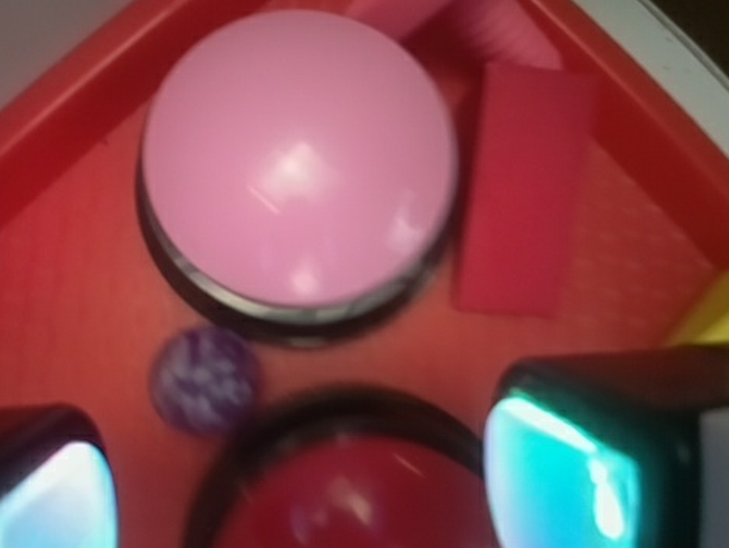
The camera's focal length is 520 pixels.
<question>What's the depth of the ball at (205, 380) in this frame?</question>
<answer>0.119 m, roughly.</answer>
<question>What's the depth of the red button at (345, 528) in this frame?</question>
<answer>0.109 m, roughly.</answer>
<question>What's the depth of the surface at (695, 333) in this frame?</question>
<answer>0.146 m, roughly.</answer>
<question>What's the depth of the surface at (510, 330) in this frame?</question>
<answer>0.152 m, roughly.</answer>
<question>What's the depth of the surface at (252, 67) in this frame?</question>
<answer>0.110 m, roughly.</answer>
